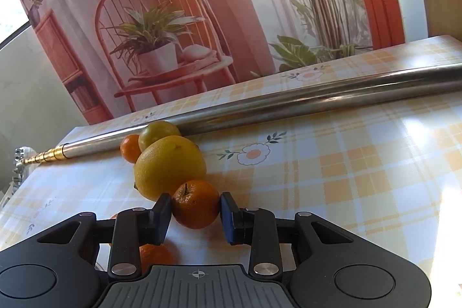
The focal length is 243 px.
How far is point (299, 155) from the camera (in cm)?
18.9
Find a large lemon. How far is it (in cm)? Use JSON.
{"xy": [170, 166], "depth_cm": 18.3}
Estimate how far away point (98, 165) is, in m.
0.338
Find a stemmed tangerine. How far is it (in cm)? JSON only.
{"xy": [195, 208], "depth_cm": 12.8}
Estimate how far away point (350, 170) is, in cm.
15.1
